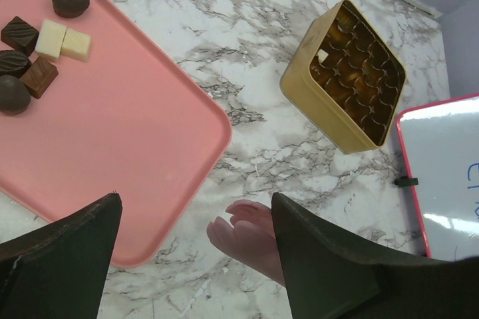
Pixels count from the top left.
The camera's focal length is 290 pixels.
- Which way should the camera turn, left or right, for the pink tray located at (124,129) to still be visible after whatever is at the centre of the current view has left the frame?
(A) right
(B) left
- (B) left
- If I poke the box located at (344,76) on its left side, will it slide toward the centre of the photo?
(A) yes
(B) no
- (B) no
